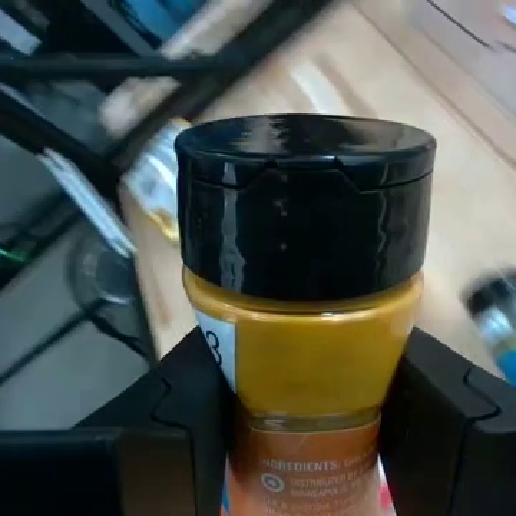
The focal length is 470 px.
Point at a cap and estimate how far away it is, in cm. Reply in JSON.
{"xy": [303, 185], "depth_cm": 6.2}
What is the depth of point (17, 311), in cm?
224.5
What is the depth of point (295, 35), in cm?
56.1
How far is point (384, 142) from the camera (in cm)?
6.9
